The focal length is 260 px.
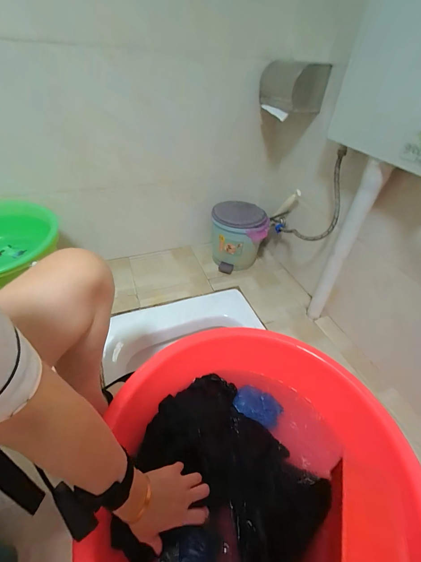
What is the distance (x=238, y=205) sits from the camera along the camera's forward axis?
1127 mm

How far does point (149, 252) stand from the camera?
1.223 m

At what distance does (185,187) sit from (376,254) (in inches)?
30.07

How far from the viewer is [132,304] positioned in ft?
3.284

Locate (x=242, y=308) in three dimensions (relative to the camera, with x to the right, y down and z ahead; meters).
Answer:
(0.123, 0.105, 1.004)

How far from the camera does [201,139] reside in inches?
48.24

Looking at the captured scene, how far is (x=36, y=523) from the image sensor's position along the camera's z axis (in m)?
0.507

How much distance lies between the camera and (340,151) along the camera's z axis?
73.4cm

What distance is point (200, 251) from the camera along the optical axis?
4.060ft

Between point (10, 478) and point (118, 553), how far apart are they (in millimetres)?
207

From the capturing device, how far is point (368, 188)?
0.701 metres

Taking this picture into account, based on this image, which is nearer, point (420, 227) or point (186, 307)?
point (420, 227)

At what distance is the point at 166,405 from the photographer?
2.018 feet

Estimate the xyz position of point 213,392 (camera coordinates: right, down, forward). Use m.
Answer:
(0.007, 0.287, 0.664)

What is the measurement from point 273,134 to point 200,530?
1.248m

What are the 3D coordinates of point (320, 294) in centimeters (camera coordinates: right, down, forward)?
(42.5, 5.1, 99.5)

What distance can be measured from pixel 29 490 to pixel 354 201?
3.251ft

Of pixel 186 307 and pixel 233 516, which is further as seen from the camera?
pixel 186 307

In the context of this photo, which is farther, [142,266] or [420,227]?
[142,266]

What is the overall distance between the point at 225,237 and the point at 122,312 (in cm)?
50.1

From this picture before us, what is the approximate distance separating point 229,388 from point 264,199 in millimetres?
808

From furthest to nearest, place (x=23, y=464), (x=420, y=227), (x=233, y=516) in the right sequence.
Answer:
1. (x=420, y=227)
2. (x=233, y=516)
3. (x=23, y=464)

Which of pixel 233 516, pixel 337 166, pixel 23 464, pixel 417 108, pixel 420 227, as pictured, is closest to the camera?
pixel 23 464
